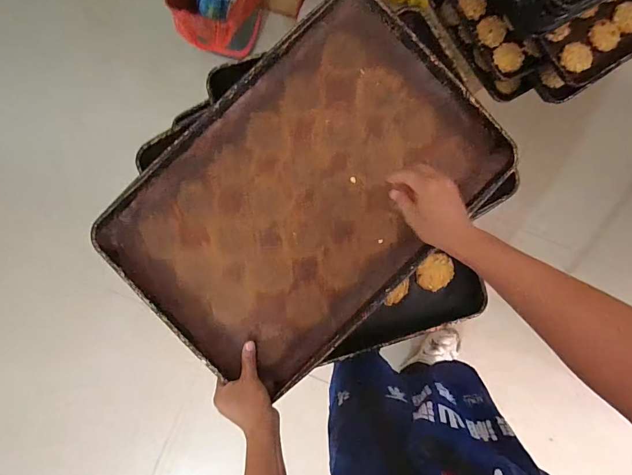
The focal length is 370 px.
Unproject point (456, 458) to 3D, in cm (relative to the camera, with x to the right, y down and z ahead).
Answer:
(19.1, 29.9, 51.3)

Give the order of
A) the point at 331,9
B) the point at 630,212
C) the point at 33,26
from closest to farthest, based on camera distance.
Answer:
the point at 331,9 → the point at 630,212 → the point at 33,26

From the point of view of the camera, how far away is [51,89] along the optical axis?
166.0cm

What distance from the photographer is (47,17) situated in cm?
158.2

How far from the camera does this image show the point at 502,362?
1.470 m

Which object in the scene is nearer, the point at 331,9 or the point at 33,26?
the point at 331,9

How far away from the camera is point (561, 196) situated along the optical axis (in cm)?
138.8

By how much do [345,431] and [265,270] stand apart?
0.936ft

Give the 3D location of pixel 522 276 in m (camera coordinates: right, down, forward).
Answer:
(0.230, 0.043, 0.409)

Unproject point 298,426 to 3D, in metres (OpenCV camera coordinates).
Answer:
(-0.059, 0.626, 1.264)

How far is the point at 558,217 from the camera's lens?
140.5 cm

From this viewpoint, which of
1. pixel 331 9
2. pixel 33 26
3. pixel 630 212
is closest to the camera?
pixel 331 9

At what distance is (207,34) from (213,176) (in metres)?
0.753

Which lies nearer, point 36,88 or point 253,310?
point 253,310

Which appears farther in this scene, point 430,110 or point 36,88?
point 36,88

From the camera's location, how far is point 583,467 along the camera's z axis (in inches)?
50.40

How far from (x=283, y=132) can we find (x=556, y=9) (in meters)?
0.632

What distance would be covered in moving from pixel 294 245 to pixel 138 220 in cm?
26.0

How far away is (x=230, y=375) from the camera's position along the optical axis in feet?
2.040

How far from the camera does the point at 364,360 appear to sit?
2.430 feet

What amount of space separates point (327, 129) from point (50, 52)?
5.572 ft

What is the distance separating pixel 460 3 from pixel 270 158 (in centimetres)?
71.1

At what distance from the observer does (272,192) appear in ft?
2.069
